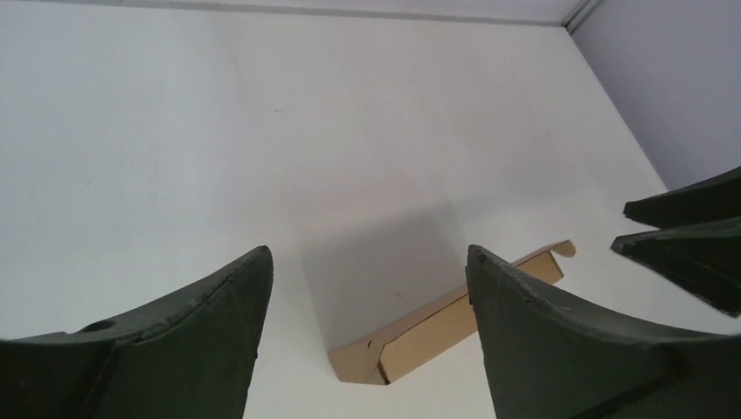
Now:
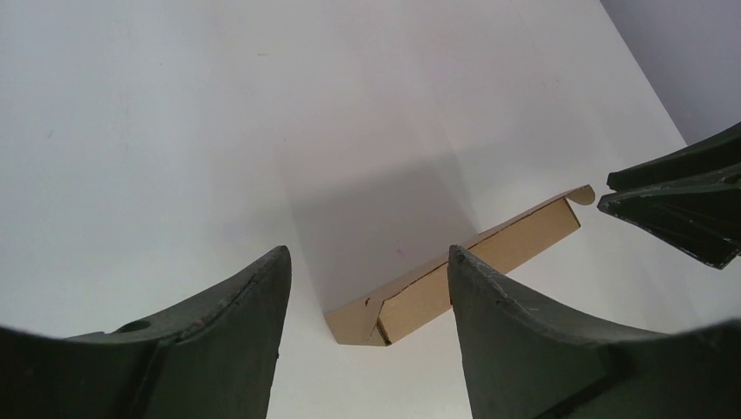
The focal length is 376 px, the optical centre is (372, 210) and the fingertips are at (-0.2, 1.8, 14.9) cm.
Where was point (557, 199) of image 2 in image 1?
[542, 252]
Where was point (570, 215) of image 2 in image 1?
[553, 265]
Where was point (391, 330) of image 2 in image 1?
[390, 370]
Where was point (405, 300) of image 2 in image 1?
[403, 343]
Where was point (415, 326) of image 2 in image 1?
[413, 366]
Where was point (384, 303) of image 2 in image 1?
[385, 346]
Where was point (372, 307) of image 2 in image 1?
[374, 349]
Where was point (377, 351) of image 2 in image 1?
[376, 390]
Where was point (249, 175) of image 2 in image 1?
[263, 221]
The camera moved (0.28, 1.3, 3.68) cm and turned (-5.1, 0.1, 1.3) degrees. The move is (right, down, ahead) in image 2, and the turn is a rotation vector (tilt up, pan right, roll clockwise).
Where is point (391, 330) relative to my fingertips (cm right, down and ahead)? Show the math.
Same point in image 1: (390, 370)
Lens distortion: small
With the camera's turn undone = (390, 370) rotated by (5.1, -0.1, -1.3) degrees = (392, 331)
Disparity in x = 392 - 391 = 1 px, too small to triangulate
Depth ≈ 23.6 cm
Right of the camera = (x - centre x) × depth / focal length = (391 - 372) × 23.6 / 376 = 1.2 cm
Down from the camera = (y - centre y) × depth / focal length = (330 - 210) × 23.6 / 376 = 7.5 cm
Offset = (right, down, depth) - fingertips = (1.2, 7.5, 23.6) - (-0.2, 1.8, 14.9) = (1.4, 5.7, 8.7) cm
Between the fingers? no
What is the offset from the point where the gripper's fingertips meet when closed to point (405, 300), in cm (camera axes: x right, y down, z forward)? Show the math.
Same point in image 1: (403, 343)
Lens distortion: small
With the camera's turn undone = (403, 343) rotated by (5.1, -0.1, -1.3) degrees = (404, 306)
Disparity in y = 306 - 300 = 6 px, too small to triangulate
Depth ≈ 24.2 cm
Right of the camera = (x - centre x) × depth / focal length = (405 - 372) × 24.2 / 376 = 2.1 cm
Down from the camera = (y - centre y) × depth / focal length = (300 - 210) × 24.2 / 376 = 5.8 cm
Offset = (right, down, depth) - fingertips = (2.1, 5.8, 24.2) - (-0.2, 1.8, 14.9) = (2.3, 4.0, 9.3) cm
Between the fingers? no
